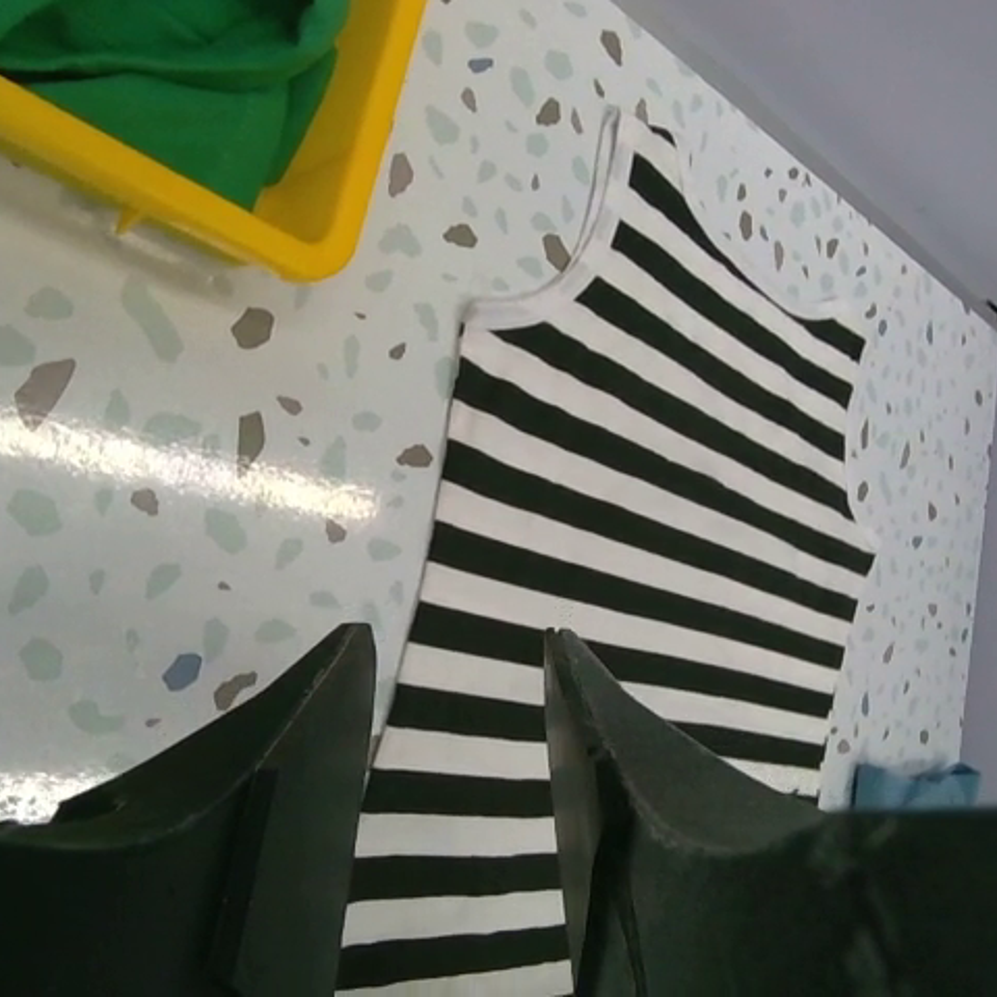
Give me the range from the camera to the cloth at x=642, y=497.
a. 469 mm
b. 4476 mm
c. 994 mm
d. 2110 mm
a.
would 400 mm of forward travel leave the gripper short of the yellow tray at x=302, y=229
a. No
b. Yes
a.
Where does the cloth at x=642, y=497 sit, left or right, with respect to the gripper?
a. left
b. right
b.
Is the yellow tray at x=302, y=229 located at the right of the gripper, in this picture?
a. Yes
b. No
b.
